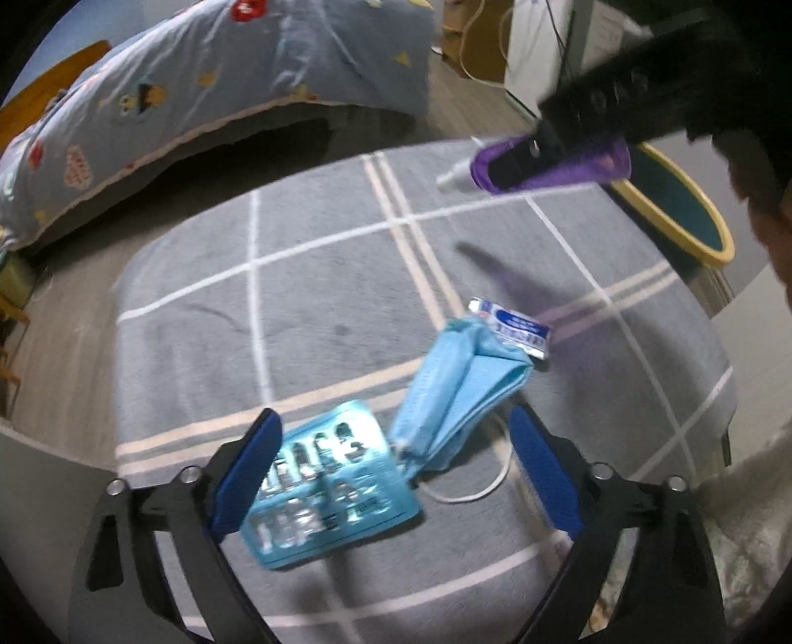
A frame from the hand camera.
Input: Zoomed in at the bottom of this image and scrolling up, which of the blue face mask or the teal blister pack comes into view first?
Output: The teal blister pack
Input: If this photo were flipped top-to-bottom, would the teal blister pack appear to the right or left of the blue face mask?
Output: Left
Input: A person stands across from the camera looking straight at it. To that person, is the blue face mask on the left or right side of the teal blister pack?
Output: Left
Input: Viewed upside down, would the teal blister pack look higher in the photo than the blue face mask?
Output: Yes
